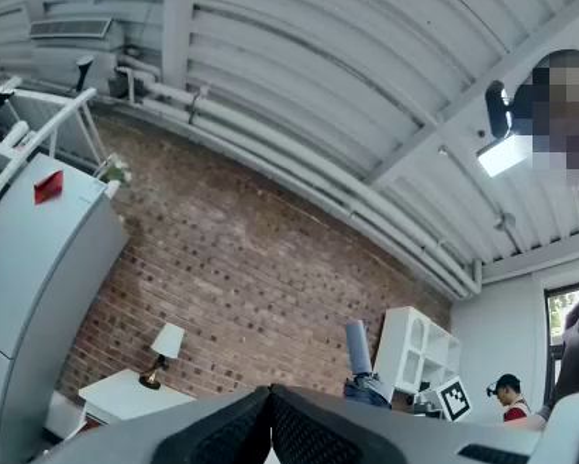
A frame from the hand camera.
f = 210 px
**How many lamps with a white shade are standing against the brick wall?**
One lamp

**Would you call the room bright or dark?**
Bright

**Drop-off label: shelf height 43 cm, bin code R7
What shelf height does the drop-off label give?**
43 cm

**is the spot at pixel [309, 103] further away than 0.8 m from cam
Yes or no?**
Yes

**what depth is the spot at pixel [357, 105] at
In m, please.**
1.50 m

**Give me the range from the camera to the spot at pixel [157, 343]. In m, please.**
0.90 m

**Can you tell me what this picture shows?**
It is a tilted wide-angle view of a room with a brick wall, a white ceiling with pipes, white furniture, a lamp, and a person in a dark cap off to the right.

**Which lies at a shorter distance from the camera: the spot at pixel [141, 339] or the spot at pixel [359, 356]?**
The spot at pixel [359, 356]

